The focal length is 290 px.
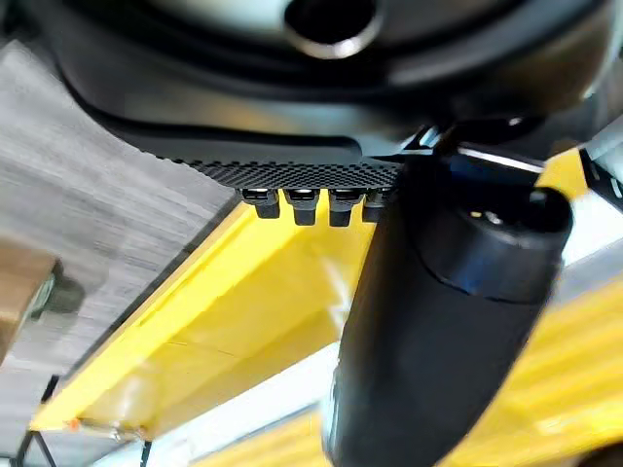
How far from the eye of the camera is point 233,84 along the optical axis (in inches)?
1.78

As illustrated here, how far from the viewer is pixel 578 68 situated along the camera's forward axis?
38 mm

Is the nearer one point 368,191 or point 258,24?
point 258,24

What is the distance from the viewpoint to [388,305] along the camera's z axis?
0.172 ft

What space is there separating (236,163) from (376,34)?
0.145 ft

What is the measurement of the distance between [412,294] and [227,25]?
0.05 m

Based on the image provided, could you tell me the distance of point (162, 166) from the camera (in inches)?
22.53

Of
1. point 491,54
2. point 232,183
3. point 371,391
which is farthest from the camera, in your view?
point 232,183

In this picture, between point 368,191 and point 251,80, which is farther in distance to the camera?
point 368,191

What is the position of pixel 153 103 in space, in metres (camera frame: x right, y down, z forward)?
(-0.029, -0.023, 0.049)

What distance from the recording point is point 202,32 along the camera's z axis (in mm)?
40

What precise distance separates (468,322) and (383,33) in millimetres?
44

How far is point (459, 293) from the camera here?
0.148 feet

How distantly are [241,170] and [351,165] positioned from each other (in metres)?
0.03

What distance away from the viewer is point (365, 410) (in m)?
0.06

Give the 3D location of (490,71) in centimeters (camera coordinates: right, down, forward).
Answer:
(2.2, -2.3, 4.0)

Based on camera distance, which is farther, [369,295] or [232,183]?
[232,183]

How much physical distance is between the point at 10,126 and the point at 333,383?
71.1 cm

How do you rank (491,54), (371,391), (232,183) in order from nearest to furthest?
(491,54) → (371,391) → (232,183)

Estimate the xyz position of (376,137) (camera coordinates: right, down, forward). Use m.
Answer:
(0.009, -0.020, 0.054)

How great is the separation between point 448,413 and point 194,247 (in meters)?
0.76

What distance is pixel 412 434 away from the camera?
60 millimetres

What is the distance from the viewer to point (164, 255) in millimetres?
736
